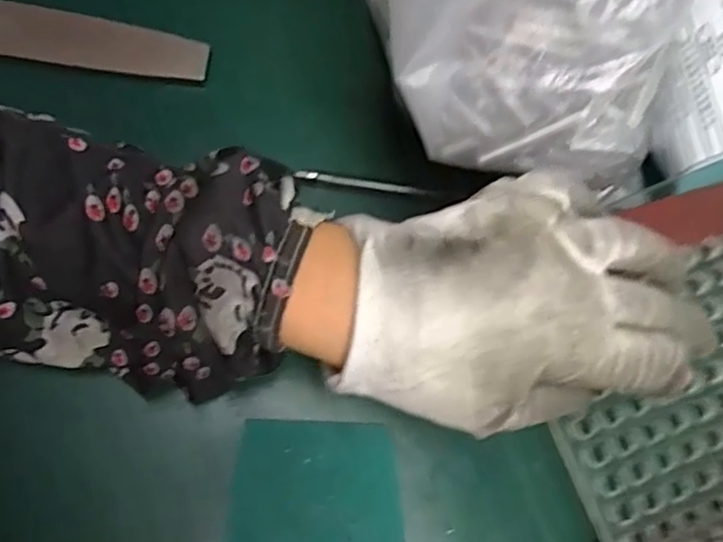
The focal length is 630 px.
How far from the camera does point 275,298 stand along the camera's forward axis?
0.205 meters

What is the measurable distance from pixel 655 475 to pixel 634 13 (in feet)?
0.574

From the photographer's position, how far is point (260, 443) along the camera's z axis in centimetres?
27.6

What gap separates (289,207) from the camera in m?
0.222

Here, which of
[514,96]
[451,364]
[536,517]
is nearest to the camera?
[451,364]

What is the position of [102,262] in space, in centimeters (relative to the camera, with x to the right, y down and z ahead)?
(-8.9, -0.3, 20.9)

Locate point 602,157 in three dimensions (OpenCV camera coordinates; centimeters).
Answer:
(10.4, -4.9, 28.9)

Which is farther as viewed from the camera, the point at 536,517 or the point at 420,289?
the point at 536,517

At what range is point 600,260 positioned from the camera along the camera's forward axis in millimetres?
235

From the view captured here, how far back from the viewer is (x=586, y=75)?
0.249m

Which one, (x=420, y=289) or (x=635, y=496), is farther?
(x=635, y=496)

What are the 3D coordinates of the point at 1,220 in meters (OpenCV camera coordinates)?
(-0.124, -0.017, 0.206)

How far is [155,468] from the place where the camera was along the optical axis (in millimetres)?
273

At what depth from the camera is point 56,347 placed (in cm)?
25.1

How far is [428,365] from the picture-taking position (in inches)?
8.13

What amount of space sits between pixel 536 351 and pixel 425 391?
0.125ft

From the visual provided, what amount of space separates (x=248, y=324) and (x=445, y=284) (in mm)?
67

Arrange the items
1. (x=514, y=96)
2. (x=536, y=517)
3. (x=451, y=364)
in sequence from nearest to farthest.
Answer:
(x=451, y=364)
(x=514, y=96)
(x=536, y=517)

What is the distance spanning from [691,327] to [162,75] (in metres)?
0.259

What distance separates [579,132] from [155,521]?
24.5cm

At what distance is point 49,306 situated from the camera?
0.237 metres

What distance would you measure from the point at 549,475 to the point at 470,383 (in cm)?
11.6
